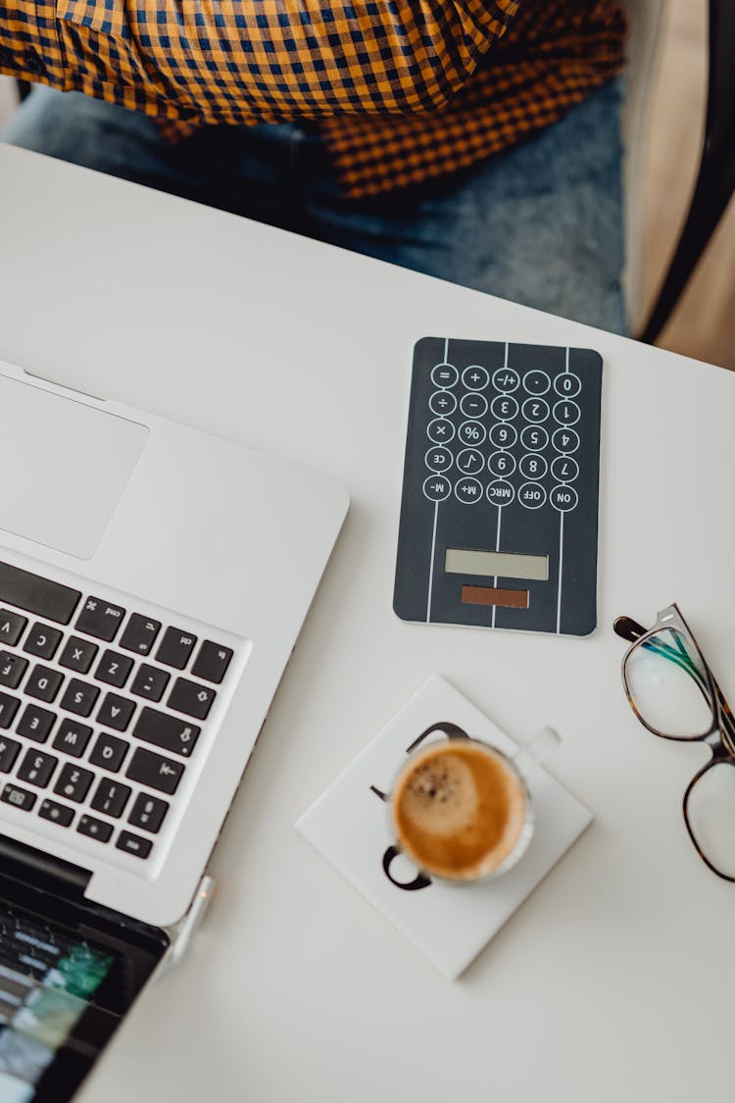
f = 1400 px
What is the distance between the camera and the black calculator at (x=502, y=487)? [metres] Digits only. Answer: 0.720
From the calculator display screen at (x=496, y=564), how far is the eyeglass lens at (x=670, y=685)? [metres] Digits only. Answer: 0.105
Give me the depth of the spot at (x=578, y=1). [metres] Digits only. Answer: 0.902
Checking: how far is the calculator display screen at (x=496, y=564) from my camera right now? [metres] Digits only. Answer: 0.709
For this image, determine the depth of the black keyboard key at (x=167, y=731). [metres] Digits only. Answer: 0.664
